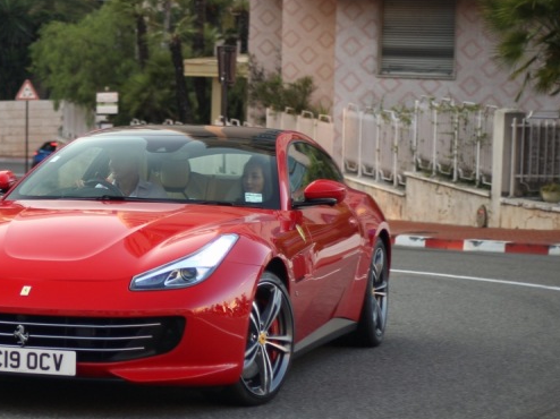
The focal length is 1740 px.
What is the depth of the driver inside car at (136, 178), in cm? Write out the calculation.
Endpoints: (107, 177), (161, 177)
Real size ≈ 29.1 cm
Size in pixels = 161 − 107 = 54 px
Distance = focal length × real size / size in pixels = 1740 × 29.1 / 54 = 937.7 cm
